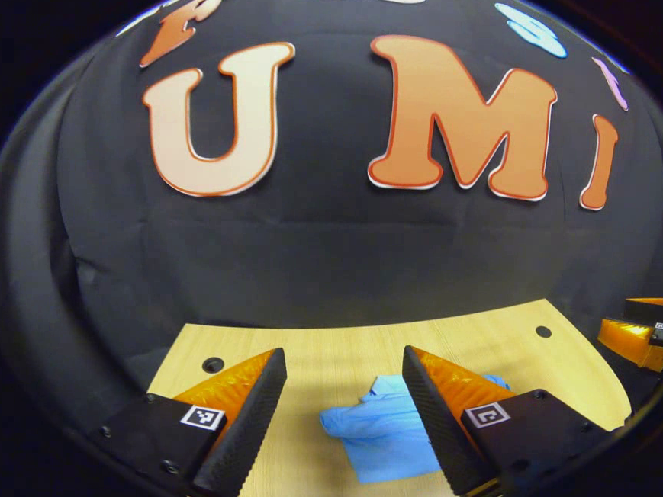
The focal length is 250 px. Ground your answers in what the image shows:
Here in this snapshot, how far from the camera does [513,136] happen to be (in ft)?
1.026

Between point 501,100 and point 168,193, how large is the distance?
64.4 cm

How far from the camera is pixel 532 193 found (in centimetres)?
38.0

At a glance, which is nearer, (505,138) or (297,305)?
(505,138)

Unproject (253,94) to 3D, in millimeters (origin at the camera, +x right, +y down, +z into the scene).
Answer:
(-122, -268, 290)

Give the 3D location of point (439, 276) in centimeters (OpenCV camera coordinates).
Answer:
(23.9, 6.9, 50.2)

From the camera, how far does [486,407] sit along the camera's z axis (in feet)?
0.185

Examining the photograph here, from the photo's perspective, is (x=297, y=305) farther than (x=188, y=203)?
Yes

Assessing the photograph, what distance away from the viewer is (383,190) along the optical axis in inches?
15.46

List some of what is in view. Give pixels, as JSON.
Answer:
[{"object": "folded shirt", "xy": [381, 441]}]

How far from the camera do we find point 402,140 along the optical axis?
337mm

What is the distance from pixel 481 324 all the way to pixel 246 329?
63.8cm

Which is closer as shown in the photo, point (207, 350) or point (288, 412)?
point (288, 412)

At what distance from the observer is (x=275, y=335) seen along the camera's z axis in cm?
57.6

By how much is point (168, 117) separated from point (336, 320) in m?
0.617

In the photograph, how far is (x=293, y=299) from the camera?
20.72 inches

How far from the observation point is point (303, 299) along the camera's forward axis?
53.0 cm

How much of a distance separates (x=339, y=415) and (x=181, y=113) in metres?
0.666
